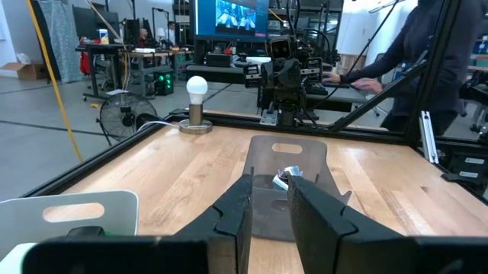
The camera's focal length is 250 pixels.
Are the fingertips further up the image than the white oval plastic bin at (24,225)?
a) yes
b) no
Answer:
a)
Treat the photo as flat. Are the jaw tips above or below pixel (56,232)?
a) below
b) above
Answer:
b)
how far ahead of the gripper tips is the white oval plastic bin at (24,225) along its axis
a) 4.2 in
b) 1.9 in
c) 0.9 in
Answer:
a)
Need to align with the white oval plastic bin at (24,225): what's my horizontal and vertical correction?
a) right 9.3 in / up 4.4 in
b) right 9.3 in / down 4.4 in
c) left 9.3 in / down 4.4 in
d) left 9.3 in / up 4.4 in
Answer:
c)
